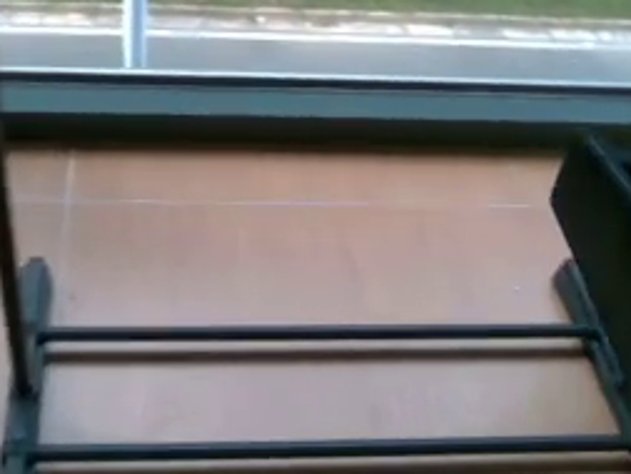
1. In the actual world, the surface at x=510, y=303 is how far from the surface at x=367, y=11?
0.54 m.
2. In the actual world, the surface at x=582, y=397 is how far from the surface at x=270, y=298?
0.43 m.
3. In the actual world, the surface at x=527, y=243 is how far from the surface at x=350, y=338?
0.37 m.
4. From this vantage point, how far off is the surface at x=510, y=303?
1.23 m.
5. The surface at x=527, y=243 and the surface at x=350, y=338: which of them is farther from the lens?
The surface at x=527, y=243.
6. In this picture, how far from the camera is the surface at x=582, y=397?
1.13 m.
